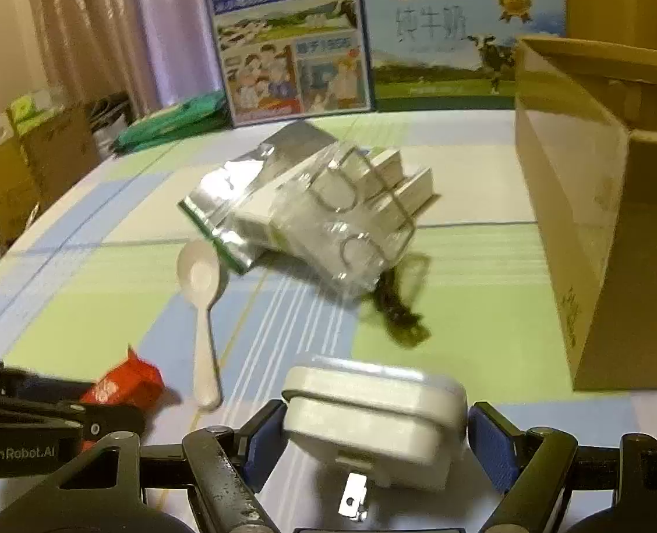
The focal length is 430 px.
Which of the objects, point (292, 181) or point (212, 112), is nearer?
point (292, 181)

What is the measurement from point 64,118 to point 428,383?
1.460 meters

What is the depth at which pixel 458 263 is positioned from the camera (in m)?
0.288

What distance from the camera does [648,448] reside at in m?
0.065

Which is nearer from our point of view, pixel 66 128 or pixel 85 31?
pixel 66 128

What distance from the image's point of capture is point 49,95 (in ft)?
4.001

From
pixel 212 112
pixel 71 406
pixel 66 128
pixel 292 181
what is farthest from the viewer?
pixel 66 128

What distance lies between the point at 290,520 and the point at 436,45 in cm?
56.7

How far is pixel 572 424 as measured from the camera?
0.168m

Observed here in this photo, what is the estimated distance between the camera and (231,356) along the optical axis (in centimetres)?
24.9

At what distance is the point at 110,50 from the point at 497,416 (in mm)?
1914

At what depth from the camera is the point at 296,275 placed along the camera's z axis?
0.310m

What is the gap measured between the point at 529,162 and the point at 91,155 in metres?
1.425

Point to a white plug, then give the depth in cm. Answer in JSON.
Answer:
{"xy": [374, 424], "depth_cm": 11.2}

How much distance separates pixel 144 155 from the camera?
638 mm

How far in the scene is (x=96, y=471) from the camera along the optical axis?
73 millimetres

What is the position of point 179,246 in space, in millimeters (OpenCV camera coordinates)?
(-135, -20, 379)

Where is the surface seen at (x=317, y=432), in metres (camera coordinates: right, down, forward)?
(-0.004, 0.046, 0.117)
